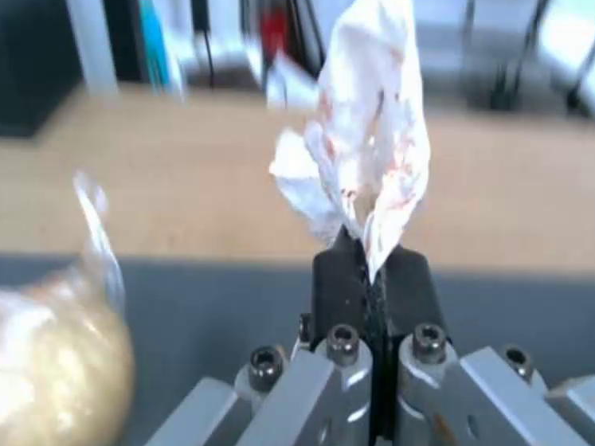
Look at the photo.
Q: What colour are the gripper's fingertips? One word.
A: Black
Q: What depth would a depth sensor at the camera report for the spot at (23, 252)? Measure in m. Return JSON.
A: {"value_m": 0.299}
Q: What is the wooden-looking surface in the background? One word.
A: Table
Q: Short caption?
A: Gripper holding a stained, crumpled tissue
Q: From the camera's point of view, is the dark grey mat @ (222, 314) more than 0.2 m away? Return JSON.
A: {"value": true}
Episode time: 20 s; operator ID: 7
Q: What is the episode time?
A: The episode time is 20 seconds.
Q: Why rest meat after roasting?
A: Resting lets the juices settle back through the meat so it stays moist when cut.
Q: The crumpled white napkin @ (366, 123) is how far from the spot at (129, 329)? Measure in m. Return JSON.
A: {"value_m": 0.205}
